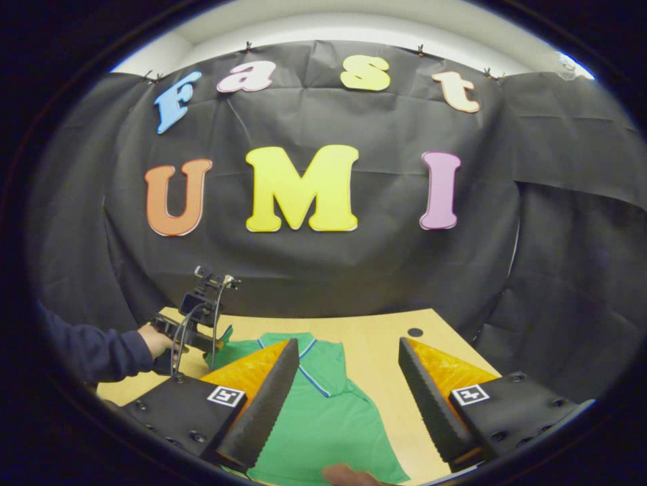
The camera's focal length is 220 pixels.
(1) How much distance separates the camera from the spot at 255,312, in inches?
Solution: Around 28.9 inches.
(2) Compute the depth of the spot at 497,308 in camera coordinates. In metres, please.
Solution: 0.715 metres from the camera.
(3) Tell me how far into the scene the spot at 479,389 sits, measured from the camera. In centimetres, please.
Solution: Its depth is about 5.3 centimetres.
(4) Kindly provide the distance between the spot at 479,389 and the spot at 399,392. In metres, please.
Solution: I get 0.459 metres.
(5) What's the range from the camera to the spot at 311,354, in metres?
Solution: The spot at 311,354 sits about 0.539 metres away.
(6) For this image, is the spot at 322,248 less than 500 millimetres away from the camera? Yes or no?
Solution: no
